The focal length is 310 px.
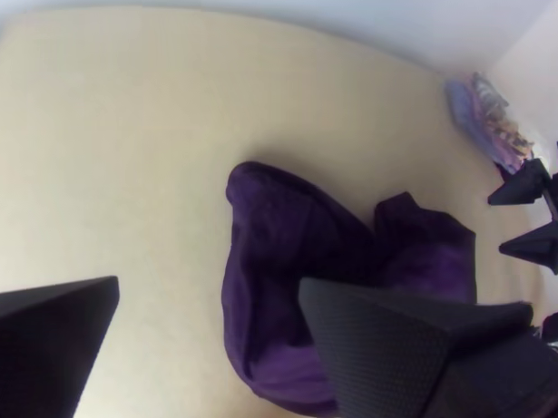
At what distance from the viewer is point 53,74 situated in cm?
30.0

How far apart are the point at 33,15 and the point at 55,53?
0.14m

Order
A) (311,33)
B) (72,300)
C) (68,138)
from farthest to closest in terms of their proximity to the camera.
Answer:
(311,33) → (68,138) → (72,300)

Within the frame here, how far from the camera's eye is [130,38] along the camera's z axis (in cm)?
36.5

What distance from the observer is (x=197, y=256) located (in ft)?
0.98

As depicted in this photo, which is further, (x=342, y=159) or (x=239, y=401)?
(x=342, y=159)

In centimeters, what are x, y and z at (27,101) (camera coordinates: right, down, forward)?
(-29.8, -13.6, 27.3)

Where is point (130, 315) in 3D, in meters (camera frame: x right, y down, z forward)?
(-0.132, 0.099, 0.251)

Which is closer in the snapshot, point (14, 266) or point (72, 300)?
point (72, 300)

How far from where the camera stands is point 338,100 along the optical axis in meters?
0.47

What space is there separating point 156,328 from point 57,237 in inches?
5.20

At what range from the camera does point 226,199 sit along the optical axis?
1.088ft

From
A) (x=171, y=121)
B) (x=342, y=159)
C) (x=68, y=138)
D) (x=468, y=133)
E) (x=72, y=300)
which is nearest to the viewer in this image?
(x=72, y=300)

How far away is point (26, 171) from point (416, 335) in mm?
356

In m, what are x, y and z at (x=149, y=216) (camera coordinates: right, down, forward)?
(-0.128, 0.007, 0.291)

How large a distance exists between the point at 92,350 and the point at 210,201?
0.832 ft

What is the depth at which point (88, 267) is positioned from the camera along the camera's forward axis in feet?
0.82

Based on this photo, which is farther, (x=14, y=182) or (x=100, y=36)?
(x=100, y=36)

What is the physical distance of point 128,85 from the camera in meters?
0.34

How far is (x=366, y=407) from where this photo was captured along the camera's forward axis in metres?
0.07

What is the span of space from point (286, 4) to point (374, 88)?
0.950ft

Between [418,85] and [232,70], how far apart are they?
1.464 ft

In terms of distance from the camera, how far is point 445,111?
0.63 metres
